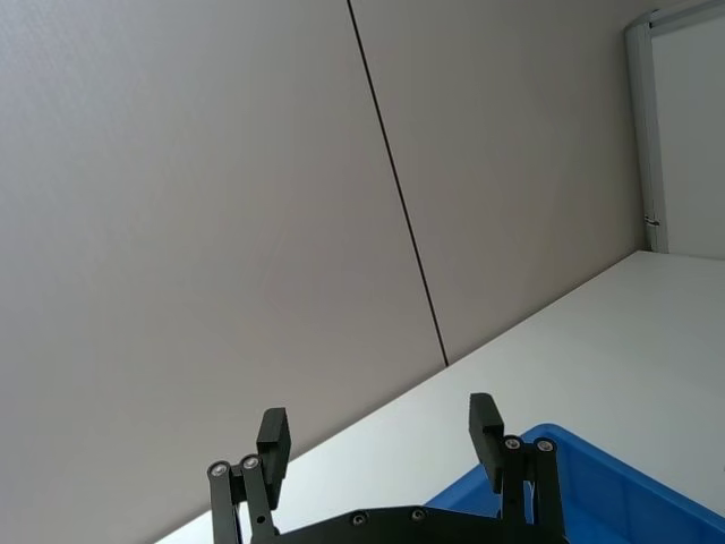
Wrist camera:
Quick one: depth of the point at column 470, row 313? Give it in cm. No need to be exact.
62 cm

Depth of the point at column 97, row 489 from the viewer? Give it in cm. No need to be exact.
43 cm

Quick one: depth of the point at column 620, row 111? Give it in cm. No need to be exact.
70 cm

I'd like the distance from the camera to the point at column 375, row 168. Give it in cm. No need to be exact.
52 cm

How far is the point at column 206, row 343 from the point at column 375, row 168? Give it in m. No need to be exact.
0.27 m

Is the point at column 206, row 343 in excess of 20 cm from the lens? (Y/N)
Y

